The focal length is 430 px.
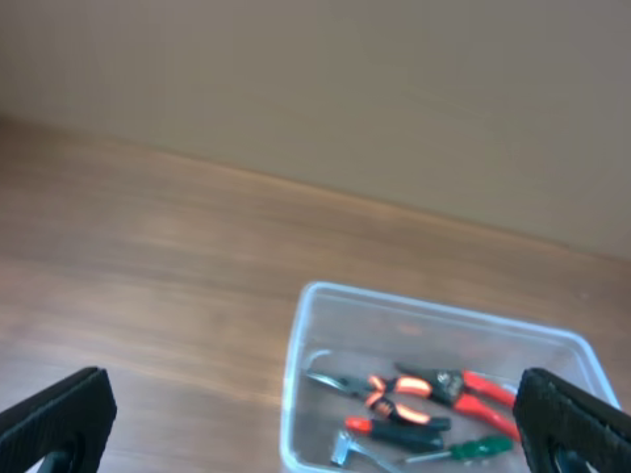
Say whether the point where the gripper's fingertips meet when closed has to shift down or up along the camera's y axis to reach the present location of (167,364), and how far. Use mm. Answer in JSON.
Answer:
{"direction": "down", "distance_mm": 103}

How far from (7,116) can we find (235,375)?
23.46 inches

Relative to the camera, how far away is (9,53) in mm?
635

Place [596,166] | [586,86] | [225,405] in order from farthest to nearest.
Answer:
[596,166] → [586,86] → [225,405]

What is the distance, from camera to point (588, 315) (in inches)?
24.58

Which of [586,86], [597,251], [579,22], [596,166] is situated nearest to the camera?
[579,22]

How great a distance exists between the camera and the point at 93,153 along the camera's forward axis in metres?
0.676

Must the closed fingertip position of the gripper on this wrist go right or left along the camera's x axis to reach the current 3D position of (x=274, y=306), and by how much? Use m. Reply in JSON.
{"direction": "left", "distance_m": 0.051}

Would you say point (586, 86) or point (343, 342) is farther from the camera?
point (586, 86)

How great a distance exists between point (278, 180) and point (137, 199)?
22.0 cm

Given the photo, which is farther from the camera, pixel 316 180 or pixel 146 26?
pixel 316 180

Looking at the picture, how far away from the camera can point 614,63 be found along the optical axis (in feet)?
1.720

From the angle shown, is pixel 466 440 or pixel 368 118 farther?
pixel 368 118

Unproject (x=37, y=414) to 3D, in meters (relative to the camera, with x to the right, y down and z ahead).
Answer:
(-0.047, 0.030, 0.072)

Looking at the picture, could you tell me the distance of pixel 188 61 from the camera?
1.987 ft

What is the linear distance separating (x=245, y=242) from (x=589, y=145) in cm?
51.2

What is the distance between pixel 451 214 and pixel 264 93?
36.9 cm

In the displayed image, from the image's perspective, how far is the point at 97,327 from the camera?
0.467 m

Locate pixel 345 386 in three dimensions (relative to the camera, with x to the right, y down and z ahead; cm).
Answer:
(3.3, 16.6, 47.0)

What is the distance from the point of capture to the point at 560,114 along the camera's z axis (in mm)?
583

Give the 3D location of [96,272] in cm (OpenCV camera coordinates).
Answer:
(-26.7, 4.4, 51.9)

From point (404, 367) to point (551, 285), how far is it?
0.311 metres

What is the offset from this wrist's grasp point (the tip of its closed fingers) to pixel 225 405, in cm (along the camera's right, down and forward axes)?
(-9.1, 13.9, 33.9)

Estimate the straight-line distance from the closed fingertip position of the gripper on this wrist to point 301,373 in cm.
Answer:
39.8

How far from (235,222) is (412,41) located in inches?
13.44

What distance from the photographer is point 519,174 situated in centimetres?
65.8

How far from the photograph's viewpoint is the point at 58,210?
1.894 feet
